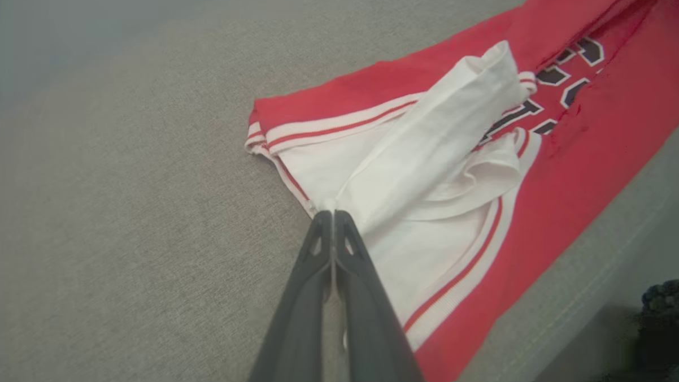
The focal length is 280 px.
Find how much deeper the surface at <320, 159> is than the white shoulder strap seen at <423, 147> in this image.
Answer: About 39 mm
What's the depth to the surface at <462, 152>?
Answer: About 145 mm
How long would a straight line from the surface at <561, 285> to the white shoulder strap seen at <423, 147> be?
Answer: About 108 mm
